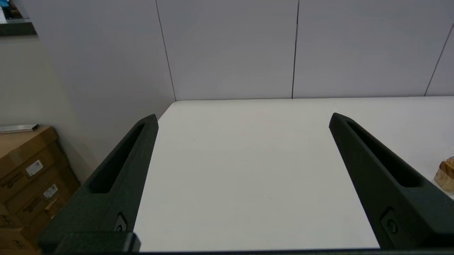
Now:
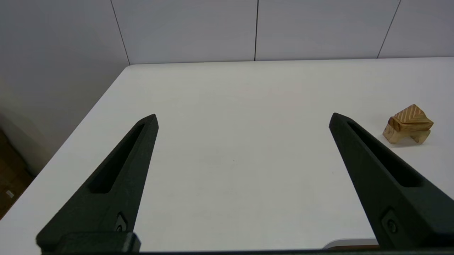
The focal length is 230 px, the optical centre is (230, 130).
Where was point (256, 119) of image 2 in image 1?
[294, 156]
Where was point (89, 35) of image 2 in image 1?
[144, 75]
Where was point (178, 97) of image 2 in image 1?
[218, 131]
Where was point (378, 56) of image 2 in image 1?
[425, 94]
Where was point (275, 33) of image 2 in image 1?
[312, 72]
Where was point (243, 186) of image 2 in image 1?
[279, 225]
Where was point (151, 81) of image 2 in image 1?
[194, 116]
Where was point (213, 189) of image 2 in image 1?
[249, 225]
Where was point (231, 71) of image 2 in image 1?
[269, 107]
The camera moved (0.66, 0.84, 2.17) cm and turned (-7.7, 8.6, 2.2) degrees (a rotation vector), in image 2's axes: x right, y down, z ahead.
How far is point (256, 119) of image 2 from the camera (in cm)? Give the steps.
Same point in image 1: (294, 156)
Lens distortion: small
Corrected for the turn = (294, 156) rotated by (7.7, -8.6, -2.2) degrees = (258, 123)
Disparity in y = 123 - 119 = 4 px, too small to triangulate
Depth ~ 48.2 cm
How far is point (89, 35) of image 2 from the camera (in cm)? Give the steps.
Same point in image 1: (144, 75)
Lens distortion: small
Corrected for the turn = (144, 75) rotated by (7.7, -8.6, -2.2) degrees = (94, 40)
Disparity in x = 94 - 89 = 5 px, too small to triangulate
Depth ~ 66.3 cm
